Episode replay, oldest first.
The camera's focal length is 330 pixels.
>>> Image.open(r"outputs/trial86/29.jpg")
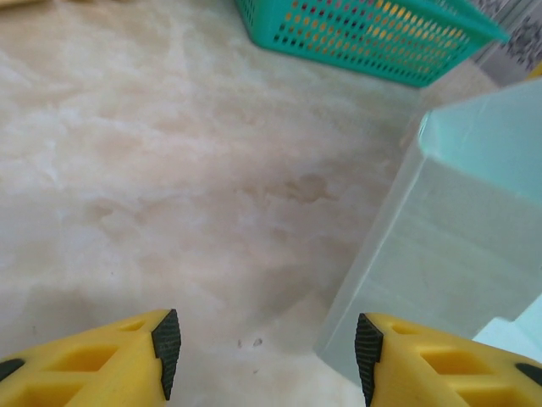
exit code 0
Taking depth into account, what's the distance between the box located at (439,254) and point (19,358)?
Approx. 11.1 cm.
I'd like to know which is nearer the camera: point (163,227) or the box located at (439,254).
The box located at (439,254).
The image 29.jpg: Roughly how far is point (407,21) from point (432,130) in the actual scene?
Approx. 31.2 cm.
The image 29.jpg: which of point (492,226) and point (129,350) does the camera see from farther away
Point (492,226).
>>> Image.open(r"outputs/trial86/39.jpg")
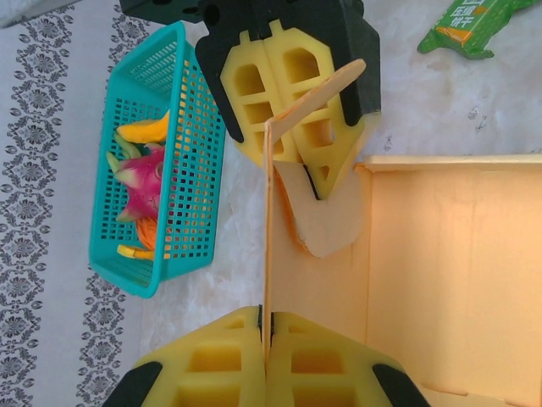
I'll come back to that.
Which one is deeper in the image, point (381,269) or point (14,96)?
Point (14,96).
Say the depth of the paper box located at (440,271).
Approx. 20.9 cm.
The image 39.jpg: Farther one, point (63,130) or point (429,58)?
Point (63,130).
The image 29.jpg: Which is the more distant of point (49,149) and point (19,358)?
Point (49,149).
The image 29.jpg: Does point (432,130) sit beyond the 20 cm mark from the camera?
No.
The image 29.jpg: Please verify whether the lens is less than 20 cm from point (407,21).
No.
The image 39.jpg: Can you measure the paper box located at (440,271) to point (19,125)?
Approx. 60.3 cm.
